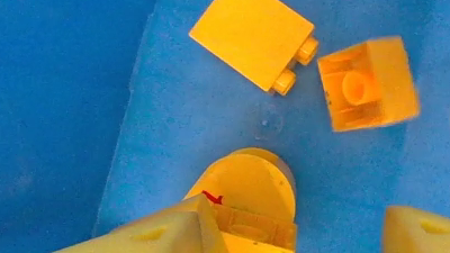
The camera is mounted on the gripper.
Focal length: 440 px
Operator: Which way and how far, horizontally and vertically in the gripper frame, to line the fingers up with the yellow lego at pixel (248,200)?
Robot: 0.015 meters to the left, then 0.040 meters down.
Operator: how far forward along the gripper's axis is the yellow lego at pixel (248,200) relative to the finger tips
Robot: Approximately 0.053 meters.
